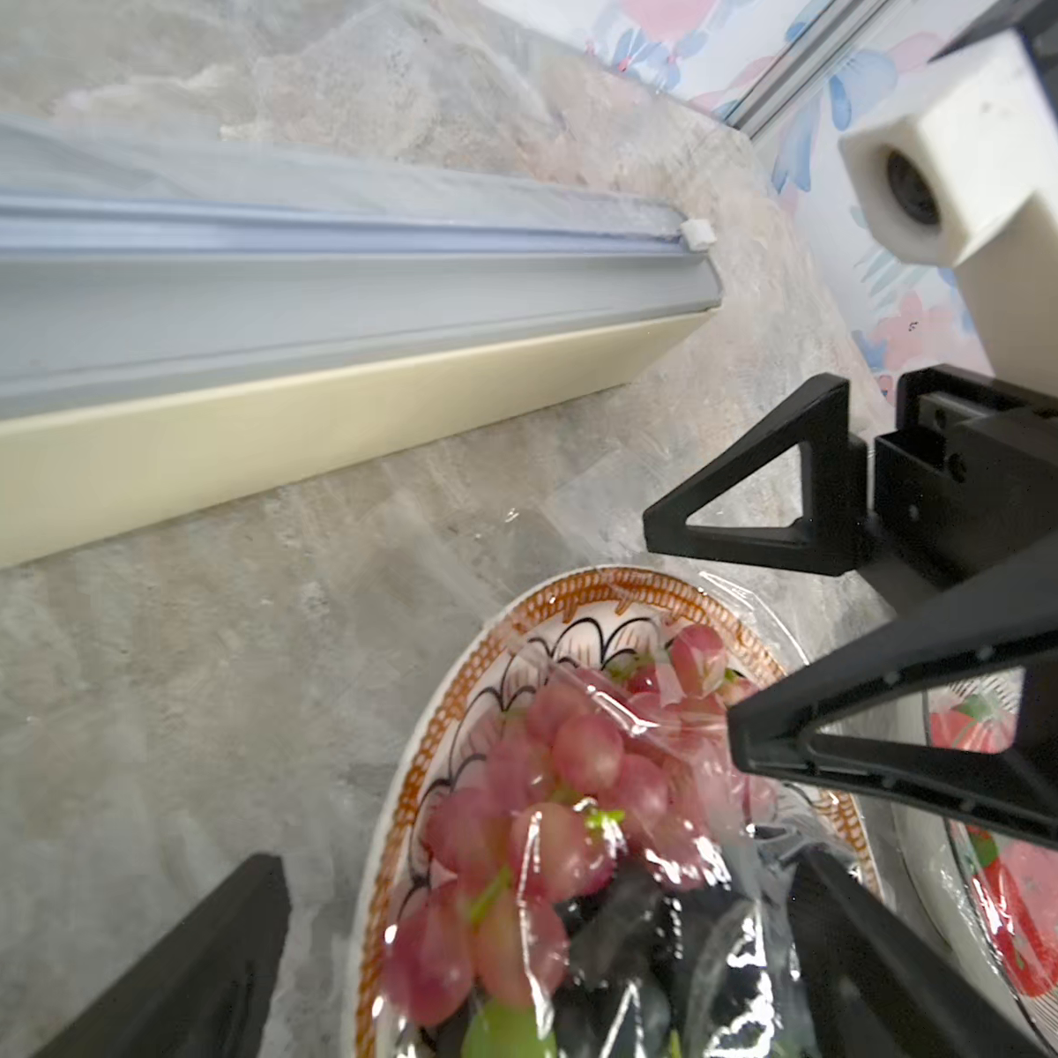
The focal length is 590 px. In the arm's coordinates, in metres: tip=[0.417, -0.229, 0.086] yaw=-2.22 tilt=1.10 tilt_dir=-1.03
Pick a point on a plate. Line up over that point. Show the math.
Plate: pixel (605, 611)
Going straight down, the gripper lands at: (430, 877)
Gap right in the image ≈ 0.048 m
Gap up in the image ≈ 0.065 m
Image right, in the arm's axes = (cos(yaw), sin(yaw)) = (cos(-2.22), sin(-2.22)) = (-0.605, -0.797)
Image up, in the arm's axes = (-sin(yaw), cos(yaw)) = (0.797, -0.605)
Move = gap right * image right + gap up * image up = 0.048 * (-0.605, -0.797) + 0.065 * (0.797, -0.605) = (0.023, -0.078) m
New position = tip + move = (0.417, -0.229) + (0.023, -0.078) = (0.440, -0.307) m
Length of the move = sqrt(0.023^2 + (-0.078)^2) = 0.081 m
Lined up already (within 0.02 m)? 0.081 >= 0.02, so no
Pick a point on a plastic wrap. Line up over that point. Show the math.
Plastic wrap: pixel (593, 931)
Going straight down, the gripper lands at: (430, 877)
Gap right in the image ≈ 0.034 m
Gap up in the image ≈ -0.010 m
Image right, in the arm's axes = (cos(yaw), sin(yaw)) = (cos(-2.22), sin(-2.22)) = (-0.605, -0.797)
Image up, in the arm's axes = (-sin(yaw), cos(yaw)) = (0.797, -0.605)
Move = gap right * image right + gap up * image up = 0.034 * (-0.605, -0.797) + (-0.010) * (0.797, -0.605) = (-0.029, -0.021) m
New position = tip + move = (0.417, -0.229) + (-0.029, -0.021) = (0.388, -0.250) m
Length of the move = sqrt((-0.029)^2 + (-0.021)^2) = 0.036 m
Lined up already (within 0.02 m)? 0.036 >= 0.02, so no
